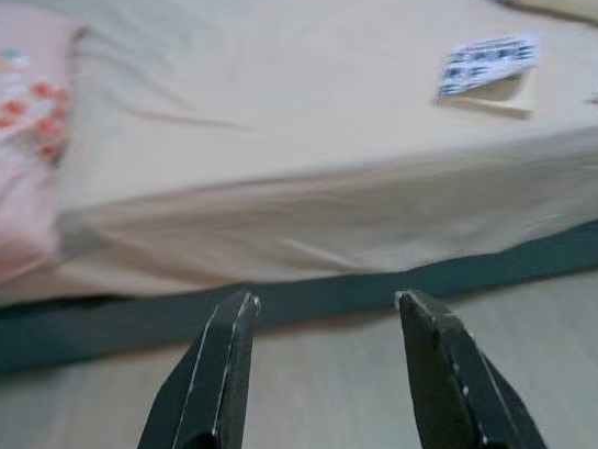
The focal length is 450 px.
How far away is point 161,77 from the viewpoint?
0.832 metres

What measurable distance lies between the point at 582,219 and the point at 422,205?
12.83 inches

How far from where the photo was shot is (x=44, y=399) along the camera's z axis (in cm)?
90.4

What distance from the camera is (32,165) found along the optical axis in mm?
613

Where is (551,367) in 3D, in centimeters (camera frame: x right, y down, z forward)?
(51.1, 28.9, 91.0)

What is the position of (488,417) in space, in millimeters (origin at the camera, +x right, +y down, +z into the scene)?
(29, 30, 69)

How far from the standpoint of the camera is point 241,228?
69.5 centimetres

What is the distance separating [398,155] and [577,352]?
61.8 cm

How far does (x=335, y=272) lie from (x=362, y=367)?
260 millimetres

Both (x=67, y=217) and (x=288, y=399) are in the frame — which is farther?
(x=288, y=399)

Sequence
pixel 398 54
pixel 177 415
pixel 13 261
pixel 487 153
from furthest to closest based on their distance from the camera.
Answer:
pixel 398 54, pixel 487 153, pixel 13 261, pixel 177 415

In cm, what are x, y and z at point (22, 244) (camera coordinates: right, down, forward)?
(-35.6, 2.6, 57.7)

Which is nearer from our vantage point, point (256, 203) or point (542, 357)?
point (256, 203)

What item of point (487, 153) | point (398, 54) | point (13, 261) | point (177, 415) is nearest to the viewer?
point (177, 415)

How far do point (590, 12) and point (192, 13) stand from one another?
2.703ft

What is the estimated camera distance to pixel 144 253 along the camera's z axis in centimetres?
70.3

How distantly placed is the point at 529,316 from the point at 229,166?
2.442 ft

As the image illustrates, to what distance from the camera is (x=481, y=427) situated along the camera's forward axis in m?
0.067

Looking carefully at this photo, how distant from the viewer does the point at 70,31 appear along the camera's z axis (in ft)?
2.880

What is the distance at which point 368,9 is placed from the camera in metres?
0.988

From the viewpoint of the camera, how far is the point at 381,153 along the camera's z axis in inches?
26.70

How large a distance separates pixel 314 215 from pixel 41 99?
45.4cm

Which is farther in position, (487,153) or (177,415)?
(487,153)
